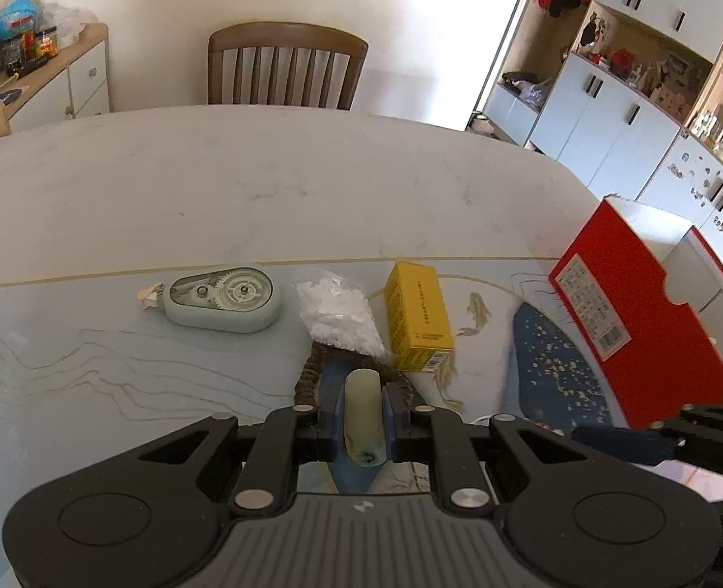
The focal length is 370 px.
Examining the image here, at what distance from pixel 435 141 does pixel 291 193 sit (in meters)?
0.26

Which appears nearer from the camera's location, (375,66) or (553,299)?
(553,299)

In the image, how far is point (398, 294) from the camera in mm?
248

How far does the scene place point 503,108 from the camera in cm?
255.4

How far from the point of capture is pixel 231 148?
364 mm

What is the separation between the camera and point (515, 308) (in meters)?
0.31

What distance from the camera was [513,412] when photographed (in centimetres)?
23.7

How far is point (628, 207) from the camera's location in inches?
11.47

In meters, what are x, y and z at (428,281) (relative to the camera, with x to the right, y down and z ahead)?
(0.046, -0.009, 0.254)

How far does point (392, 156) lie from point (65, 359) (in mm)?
398

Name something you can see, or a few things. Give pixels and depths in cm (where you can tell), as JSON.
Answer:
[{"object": "pale green cylinder", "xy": [364, 412], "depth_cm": 13.8}, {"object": "yellow box", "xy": [417, 317], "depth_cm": 23.1}, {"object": "counter", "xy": [268, 171], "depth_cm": 35.0}, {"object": "red box", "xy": [646, 314], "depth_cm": 23.7}, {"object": "grey-green tape dispenser", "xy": [224, 297], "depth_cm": 22.6}, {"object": "dark braided ring", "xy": [310, 374]}]

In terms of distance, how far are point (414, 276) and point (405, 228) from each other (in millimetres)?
98

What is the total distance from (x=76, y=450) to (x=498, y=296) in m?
0.34

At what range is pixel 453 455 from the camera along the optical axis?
77 millimetres

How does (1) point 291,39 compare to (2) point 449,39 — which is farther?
(2) point 449,39

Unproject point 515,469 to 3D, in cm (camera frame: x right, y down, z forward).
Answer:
(3.5, 3.9, 7.1)

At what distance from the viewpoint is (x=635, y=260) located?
0.24 m

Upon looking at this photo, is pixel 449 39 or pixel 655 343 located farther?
pixel 449 39
